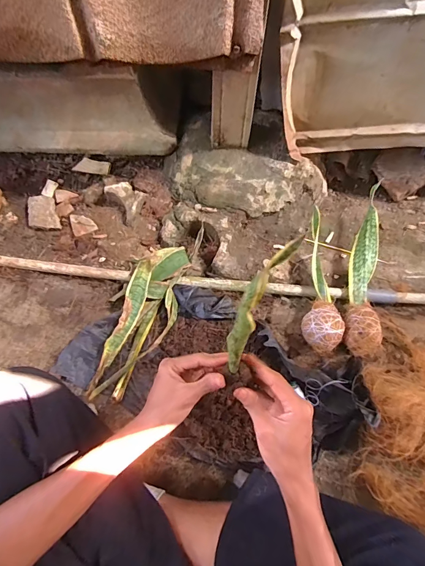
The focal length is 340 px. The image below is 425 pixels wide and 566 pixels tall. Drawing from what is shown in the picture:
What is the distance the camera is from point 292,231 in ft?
2.534

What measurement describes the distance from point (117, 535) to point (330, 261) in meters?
0.632

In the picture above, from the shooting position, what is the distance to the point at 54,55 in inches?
19.58

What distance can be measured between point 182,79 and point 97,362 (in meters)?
0.672

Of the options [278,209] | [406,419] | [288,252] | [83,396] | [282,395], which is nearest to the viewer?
[288,252]

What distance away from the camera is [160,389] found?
1.337ft

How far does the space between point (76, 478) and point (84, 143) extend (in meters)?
0.680

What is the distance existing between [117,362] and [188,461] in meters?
0.225

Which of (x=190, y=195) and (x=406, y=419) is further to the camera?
(x=190, y=195)

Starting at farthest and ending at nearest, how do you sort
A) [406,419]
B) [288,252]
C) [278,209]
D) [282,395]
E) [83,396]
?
[278,209]
[83,396]
[406,419]
[282,395]
[288,252]

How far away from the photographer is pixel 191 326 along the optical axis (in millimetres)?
681

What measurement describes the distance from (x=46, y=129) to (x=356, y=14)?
655 mm

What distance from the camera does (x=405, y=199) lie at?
33.89 inches

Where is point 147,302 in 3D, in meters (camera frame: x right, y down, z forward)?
(-0.131, 0.039, 0.684)

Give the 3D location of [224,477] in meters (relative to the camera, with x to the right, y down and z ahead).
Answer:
(0.021, 0.341, 0.596)

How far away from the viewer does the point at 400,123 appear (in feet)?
2.222

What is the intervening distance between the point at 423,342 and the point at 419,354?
48 mm

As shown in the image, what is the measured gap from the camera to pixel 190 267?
72.6cm

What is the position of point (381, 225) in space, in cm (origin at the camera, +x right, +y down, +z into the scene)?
(40.6, -13.9, 81.7)

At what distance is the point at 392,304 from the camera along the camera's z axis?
0.739 metres

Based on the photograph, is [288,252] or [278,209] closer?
[288,252]

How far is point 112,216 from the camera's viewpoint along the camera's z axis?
0.762 meters

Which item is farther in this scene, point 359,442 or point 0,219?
point 0,219
